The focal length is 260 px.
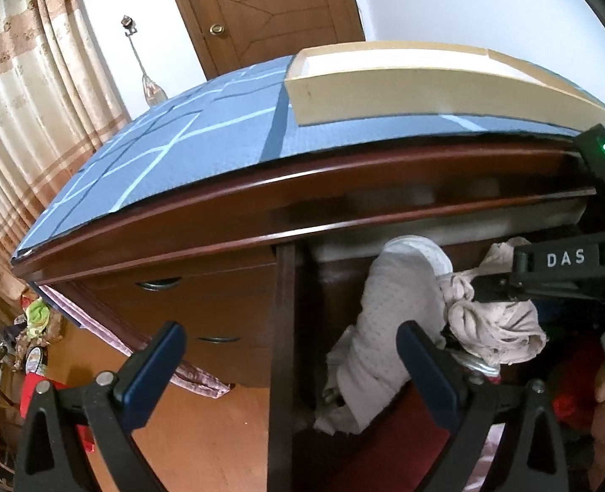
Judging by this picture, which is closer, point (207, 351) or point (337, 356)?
point (337, 356)

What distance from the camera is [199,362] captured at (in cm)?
48.9

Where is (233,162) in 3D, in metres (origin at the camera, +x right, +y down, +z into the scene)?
(-0.034, -0.042, 0.121)

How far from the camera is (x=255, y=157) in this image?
0.387 feet

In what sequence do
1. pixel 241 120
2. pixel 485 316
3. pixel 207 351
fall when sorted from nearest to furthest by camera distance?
pixel 485 316
pixel 241 120
pixel 207 351

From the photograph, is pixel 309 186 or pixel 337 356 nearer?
pixel 309 186

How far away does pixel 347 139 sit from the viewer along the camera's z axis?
0.371ft

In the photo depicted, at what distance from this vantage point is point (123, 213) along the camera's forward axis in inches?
5.03

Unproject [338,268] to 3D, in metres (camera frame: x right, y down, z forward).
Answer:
(0.035, 0.022, 0.249)

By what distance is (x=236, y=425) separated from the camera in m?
0.654

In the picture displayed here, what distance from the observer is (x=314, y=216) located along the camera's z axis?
0.134m

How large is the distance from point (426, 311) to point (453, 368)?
0.082m

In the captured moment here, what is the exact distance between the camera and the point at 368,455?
118 millimetres

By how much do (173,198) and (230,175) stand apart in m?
0.034

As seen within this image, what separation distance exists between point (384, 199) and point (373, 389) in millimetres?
108

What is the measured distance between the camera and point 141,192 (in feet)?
0.426

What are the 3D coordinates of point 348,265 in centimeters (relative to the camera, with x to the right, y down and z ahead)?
(4.5, 1.9, 24.7)

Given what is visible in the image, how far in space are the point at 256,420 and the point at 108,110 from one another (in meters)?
1.397

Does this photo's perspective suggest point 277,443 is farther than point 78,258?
No

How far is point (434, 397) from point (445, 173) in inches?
3.84

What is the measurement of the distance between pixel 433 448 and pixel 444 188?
0.501 ft

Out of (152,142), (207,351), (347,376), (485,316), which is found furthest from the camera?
(207,351)

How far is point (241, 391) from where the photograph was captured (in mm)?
737
